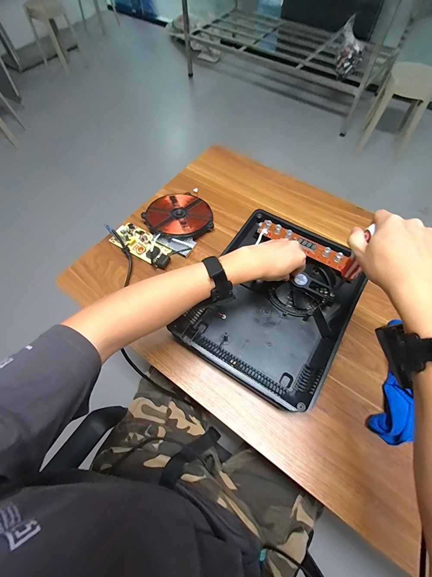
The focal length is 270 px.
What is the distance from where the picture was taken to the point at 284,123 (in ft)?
7.366

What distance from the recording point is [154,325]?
1.149 ft

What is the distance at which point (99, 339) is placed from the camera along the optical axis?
0.313 meters

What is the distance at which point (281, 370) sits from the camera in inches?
18.60

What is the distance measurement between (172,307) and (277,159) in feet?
7.979

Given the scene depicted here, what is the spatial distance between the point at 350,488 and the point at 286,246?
38.5 cm

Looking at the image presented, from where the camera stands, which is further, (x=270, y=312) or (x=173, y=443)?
(x=173, y=443)

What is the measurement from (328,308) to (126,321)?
0.384 meters

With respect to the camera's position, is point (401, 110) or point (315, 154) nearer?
point (401, 110)

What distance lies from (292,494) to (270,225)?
1.811 ft

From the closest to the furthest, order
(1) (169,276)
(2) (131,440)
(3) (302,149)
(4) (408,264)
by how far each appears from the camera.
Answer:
(4) (408,264)
(1) (169,276)
(2) (131,440)
(3) (302,149)

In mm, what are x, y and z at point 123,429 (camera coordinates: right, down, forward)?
(-210, 320, 605)

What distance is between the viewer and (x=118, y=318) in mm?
325

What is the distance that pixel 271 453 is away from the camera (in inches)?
16.67

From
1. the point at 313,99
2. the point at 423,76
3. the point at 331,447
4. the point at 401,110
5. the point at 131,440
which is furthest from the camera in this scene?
the point at 313,99

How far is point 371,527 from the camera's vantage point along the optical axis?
15.12 inches

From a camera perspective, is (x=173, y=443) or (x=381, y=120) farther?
(x=381, y=120)

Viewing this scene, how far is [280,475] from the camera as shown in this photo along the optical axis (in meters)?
0.557

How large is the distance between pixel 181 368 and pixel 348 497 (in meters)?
0.327

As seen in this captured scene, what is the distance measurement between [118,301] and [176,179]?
507mm

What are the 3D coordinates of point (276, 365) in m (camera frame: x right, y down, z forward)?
(0.109, 0.138, 0.477)

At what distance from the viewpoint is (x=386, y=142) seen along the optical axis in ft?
6.274

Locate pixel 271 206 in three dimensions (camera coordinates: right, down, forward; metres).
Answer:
(0.144, -0.211, 0.692)
